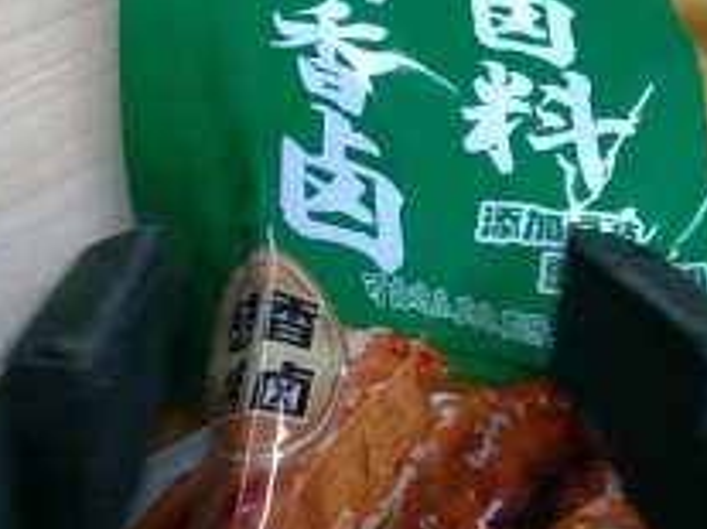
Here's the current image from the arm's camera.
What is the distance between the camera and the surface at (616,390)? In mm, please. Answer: About 86 millimeters
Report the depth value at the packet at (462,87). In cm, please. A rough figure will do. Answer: About 11 centimeters
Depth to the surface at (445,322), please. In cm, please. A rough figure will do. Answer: About 10 centimeters
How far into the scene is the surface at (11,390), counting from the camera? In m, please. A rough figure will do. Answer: About 0.07 meters
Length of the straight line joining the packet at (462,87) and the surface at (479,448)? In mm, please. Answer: About 54 millimeters
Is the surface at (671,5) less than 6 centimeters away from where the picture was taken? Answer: No
